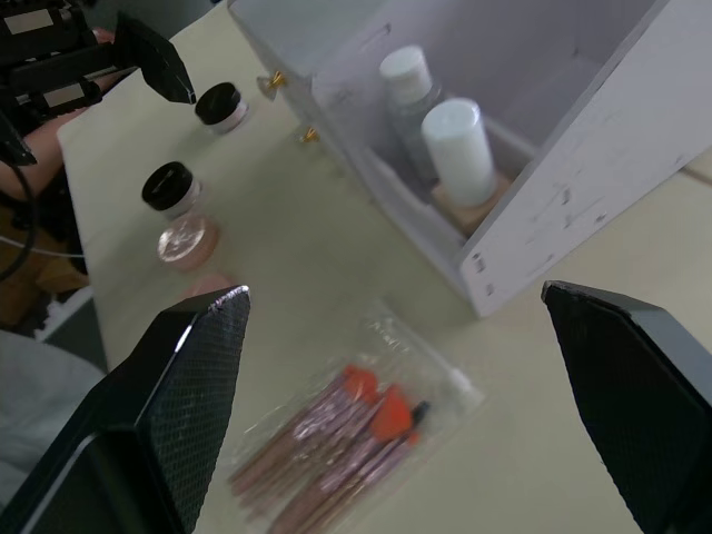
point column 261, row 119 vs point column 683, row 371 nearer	point column 683, row 371
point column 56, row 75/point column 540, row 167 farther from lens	point column 56, row 75
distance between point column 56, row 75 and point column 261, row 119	22.8 centimeters
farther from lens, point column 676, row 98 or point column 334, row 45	point column 334, row 45
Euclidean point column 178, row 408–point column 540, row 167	17.0 centimeters
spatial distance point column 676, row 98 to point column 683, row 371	19.4 centimeters
